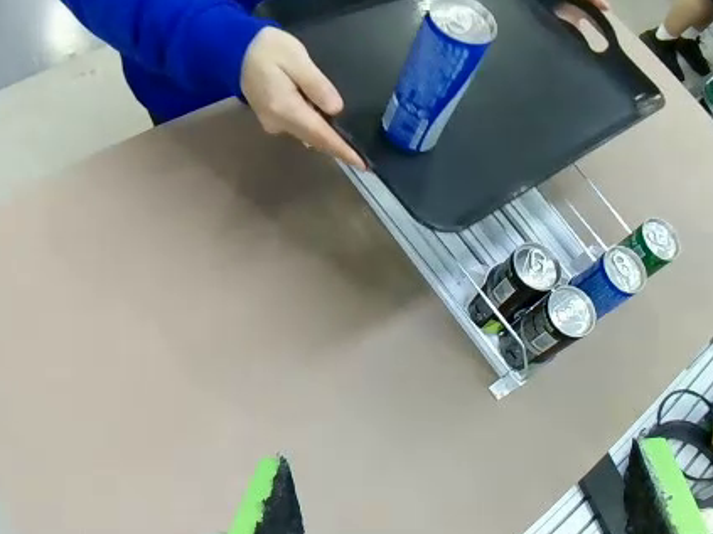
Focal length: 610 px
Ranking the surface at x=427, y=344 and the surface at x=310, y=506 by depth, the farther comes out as the surface at x=427, y=344.
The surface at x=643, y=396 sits 0.665 m from the camera.
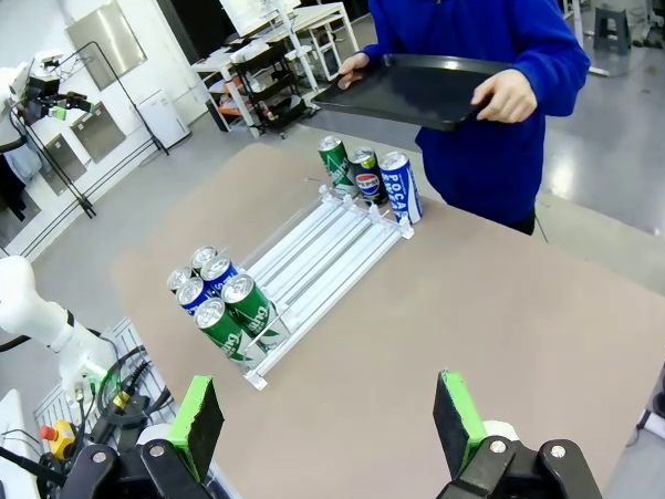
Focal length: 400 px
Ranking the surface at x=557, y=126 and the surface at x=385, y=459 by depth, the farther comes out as the surface at x=557, y=126.
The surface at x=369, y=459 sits 0.465 m from the camera.
